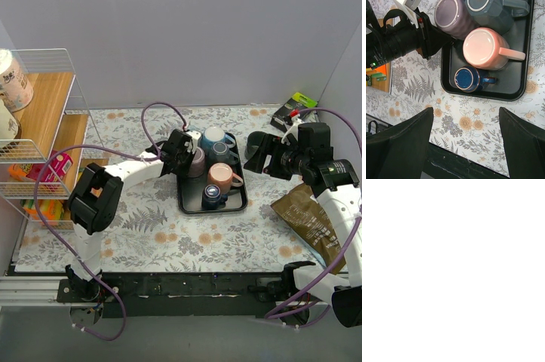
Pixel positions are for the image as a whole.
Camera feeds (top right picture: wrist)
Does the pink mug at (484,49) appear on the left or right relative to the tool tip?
Right.
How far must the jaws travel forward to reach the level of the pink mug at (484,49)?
Around 0.172m.
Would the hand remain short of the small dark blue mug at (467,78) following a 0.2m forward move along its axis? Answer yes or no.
No.
